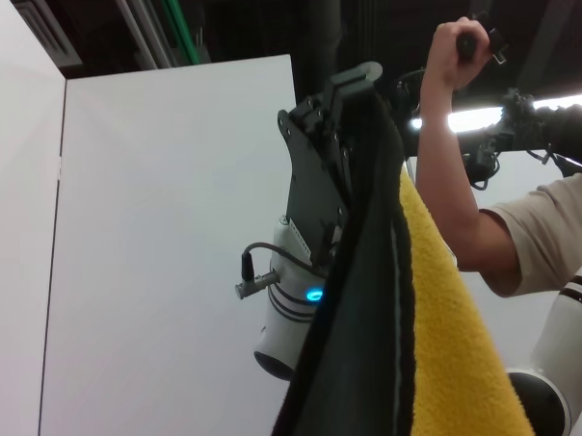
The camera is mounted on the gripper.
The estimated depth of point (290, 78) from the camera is 103.3 cm.
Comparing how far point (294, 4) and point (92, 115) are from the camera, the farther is point (294, 4).
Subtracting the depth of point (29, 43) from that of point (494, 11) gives 245.6 cm.
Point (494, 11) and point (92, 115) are 299.1 cm apart.
